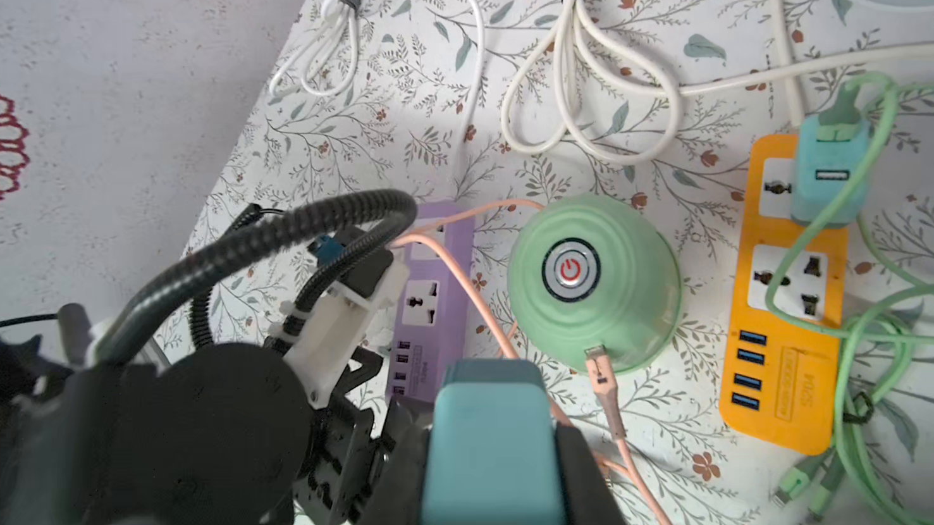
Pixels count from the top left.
Prompt: A list of the two items meant to run from left to right was accidentally written right to left. Which item heads that mistaken list, the orange power strip or the teal charger block at (494, 495)?
Response: the orange power strip

Prompt: If a caption for this image read 'the mint green grinder is on the right, the orange power strip is on the left', would the caption contain an error?
Response: yes

Prompt: Sorting items by how far they are from the camera, farthest first, does the orange power strip come after the teal charger block at (494, 495)?
Response: no

Prompt: To drag a selection box from the center of the teal charger block at (494, 495) to the center of the mint green grinder in top-origin pixel coordinates, would the y displacement be negative or positive?
Response: negative

